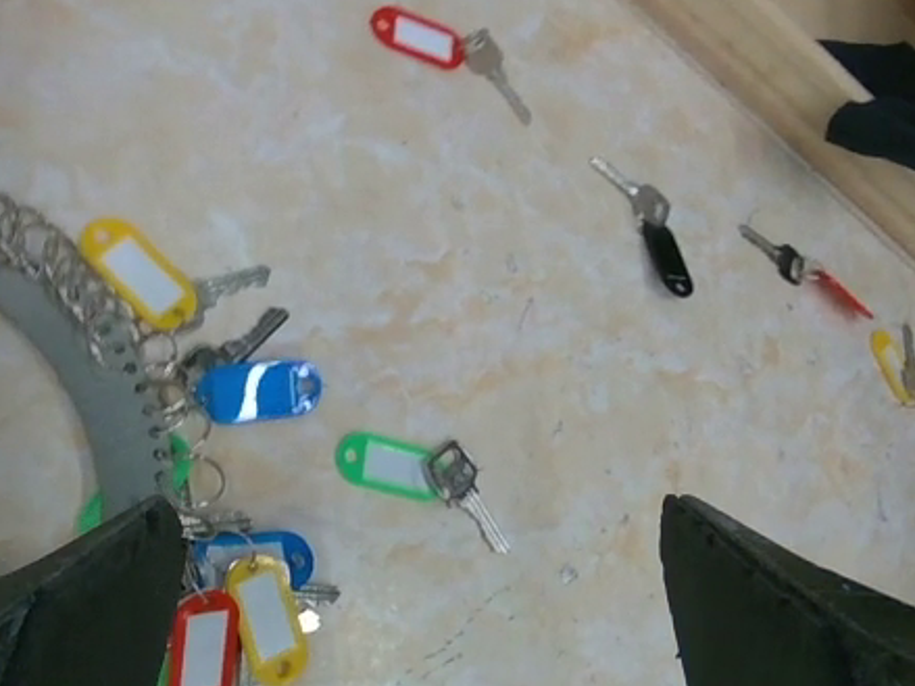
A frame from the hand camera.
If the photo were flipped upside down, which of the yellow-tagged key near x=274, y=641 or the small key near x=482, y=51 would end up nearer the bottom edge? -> the small key
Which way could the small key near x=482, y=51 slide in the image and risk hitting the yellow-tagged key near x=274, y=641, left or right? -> left
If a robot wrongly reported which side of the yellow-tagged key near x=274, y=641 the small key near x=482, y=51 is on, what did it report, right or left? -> left
